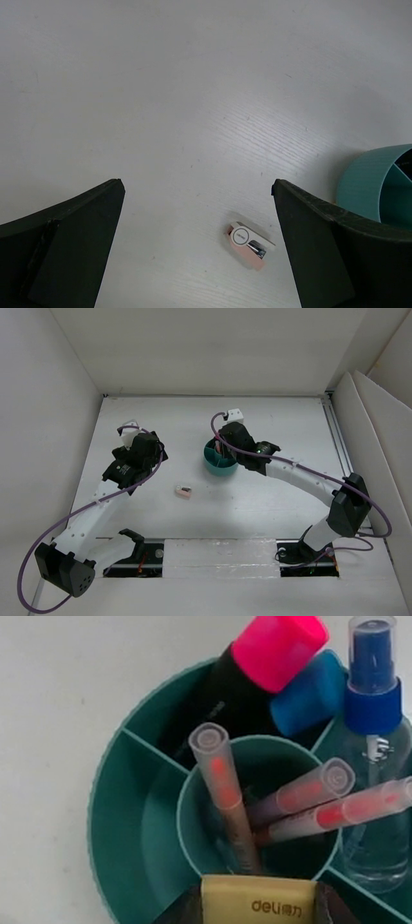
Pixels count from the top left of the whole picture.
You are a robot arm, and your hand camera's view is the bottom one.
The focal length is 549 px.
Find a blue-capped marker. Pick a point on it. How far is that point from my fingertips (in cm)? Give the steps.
Where the fingertips would meet: pixel (261, 900), depth ≈ 14.9 cm
Blue-capped marker: pixel (309, 696), depth ≈ 22.2 cm
Forward = object depth − fingertip depth = 22.2 − 14.9 = 7.3 cm
Right of the fingertips ≈ 1.7 cm
Down from the fingertips ≈ -7.3 cm
Distance = √(forward² + right² + down²) = √(7.3² + 1.7² + (-7.3)²) = 10.5 cm
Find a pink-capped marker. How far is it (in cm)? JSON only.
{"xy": [275, 644], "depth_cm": 20.8}
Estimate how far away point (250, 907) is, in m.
0.145
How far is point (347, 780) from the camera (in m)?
0.186
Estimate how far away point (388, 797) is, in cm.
15.5
